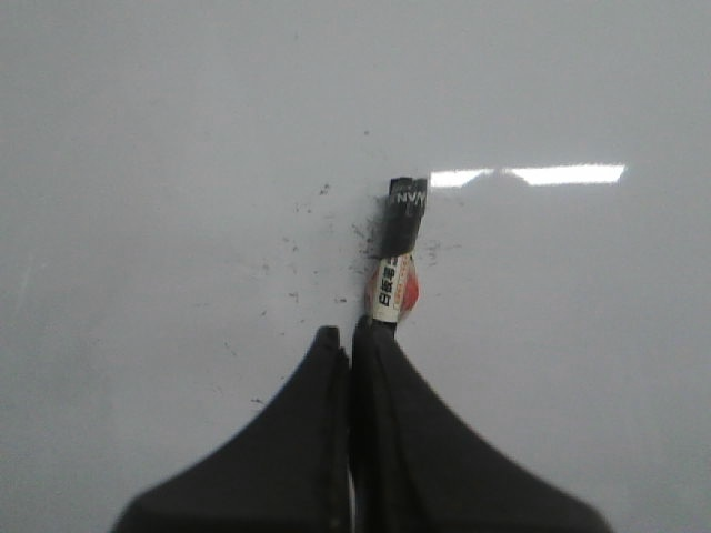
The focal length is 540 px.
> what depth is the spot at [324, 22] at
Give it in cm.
The spot at [324, 22] sits about 31.3 centimeters away.
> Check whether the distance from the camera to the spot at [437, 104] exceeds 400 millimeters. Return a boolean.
False
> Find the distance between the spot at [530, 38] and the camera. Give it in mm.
307 millimeters or so.
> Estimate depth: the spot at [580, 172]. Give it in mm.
About 310 millimeters.
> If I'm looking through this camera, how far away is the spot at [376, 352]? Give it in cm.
Maybe 10.7 centimeters.
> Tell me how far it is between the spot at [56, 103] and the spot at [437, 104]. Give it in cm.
About 22.6 centimeters, straight-line.
